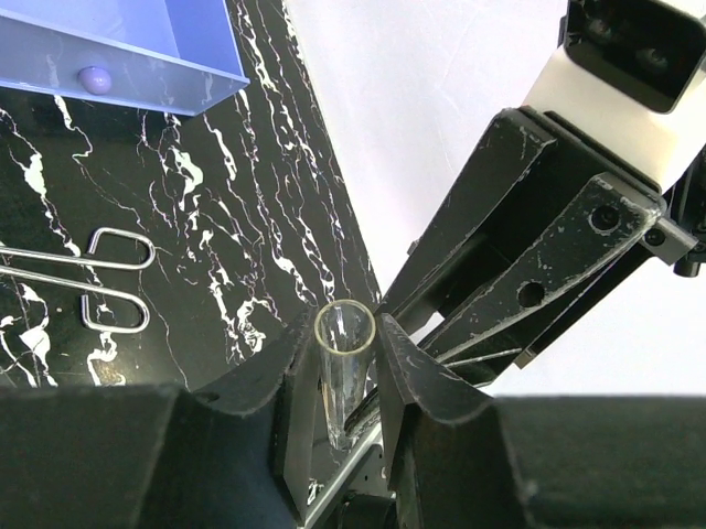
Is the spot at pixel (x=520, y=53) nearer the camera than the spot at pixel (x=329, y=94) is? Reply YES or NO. YES.
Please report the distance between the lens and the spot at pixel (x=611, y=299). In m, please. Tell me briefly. 0.561 m, roughly.
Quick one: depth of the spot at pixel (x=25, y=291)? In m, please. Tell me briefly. Around 0.265 m.
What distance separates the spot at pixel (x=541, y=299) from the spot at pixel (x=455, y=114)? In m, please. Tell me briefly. About 0.494 m.
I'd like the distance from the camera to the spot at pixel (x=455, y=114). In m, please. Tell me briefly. 0.581 m, roughly.
